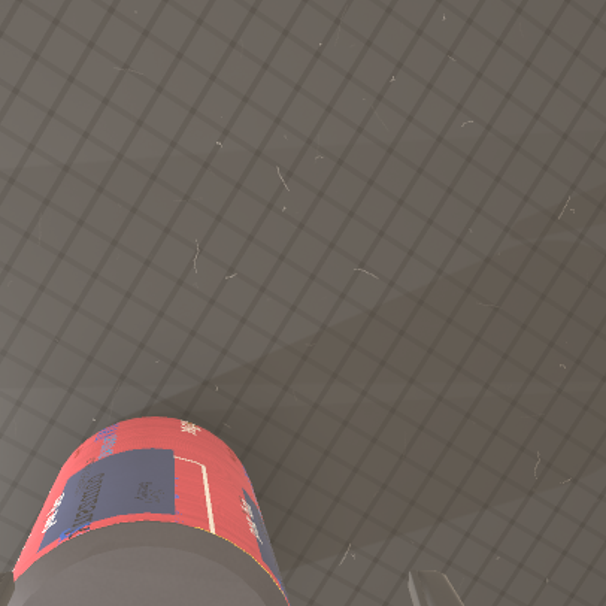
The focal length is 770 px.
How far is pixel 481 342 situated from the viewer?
29.1 centimetres

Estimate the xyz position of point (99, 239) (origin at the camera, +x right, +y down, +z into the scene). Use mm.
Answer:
(-70, -22, 264)

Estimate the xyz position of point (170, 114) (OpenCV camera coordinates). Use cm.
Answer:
(-4.5, -6.4, 26.4)

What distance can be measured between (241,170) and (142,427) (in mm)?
95

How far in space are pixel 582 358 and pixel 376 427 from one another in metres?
0.084

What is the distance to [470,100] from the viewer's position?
11.09 inches

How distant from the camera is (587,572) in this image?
1.007 ft

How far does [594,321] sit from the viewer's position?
0.297m

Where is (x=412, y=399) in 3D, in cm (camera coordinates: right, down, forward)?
(4.1, 3.6, 28.8)

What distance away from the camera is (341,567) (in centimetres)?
28.9

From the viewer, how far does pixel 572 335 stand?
0.296 meters

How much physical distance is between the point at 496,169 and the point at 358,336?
3.09 inches

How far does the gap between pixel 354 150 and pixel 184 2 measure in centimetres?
7.6

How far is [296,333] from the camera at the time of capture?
0.913 ft

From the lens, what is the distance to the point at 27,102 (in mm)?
256

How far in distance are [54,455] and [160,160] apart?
11.1cm

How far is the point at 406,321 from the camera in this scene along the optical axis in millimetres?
285
